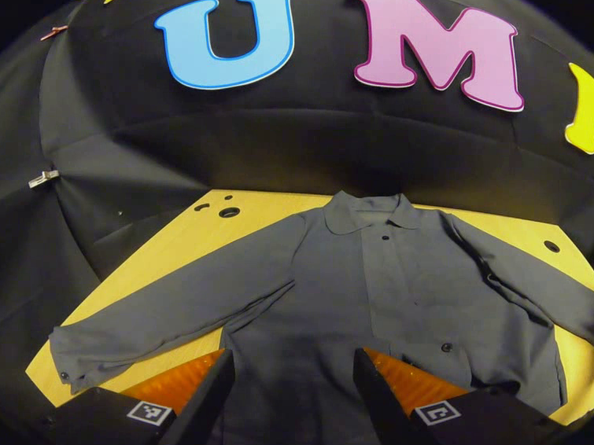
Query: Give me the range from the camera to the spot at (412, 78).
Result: About 35.7 centimetres.
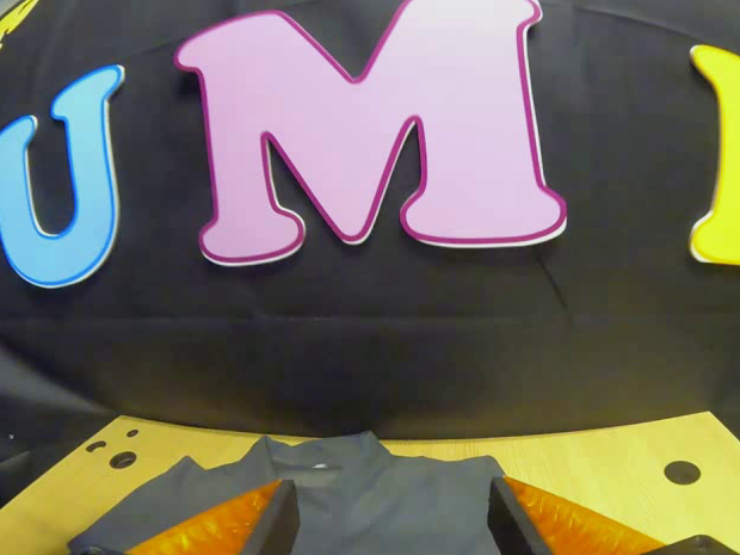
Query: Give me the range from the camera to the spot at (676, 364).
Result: About 38.2 centimetres.
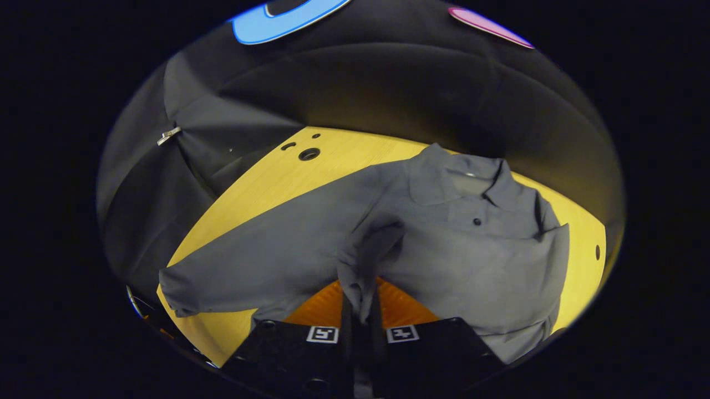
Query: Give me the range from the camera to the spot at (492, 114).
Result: About 18.6 centimetres.
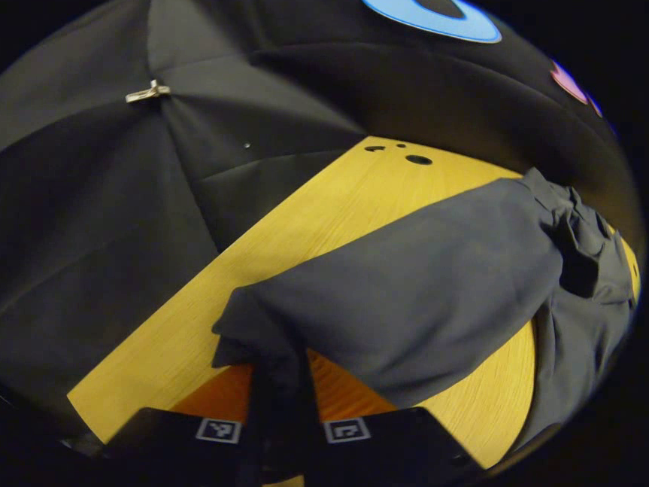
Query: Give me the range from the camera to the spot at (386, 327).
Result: About 15.5 centimetres.
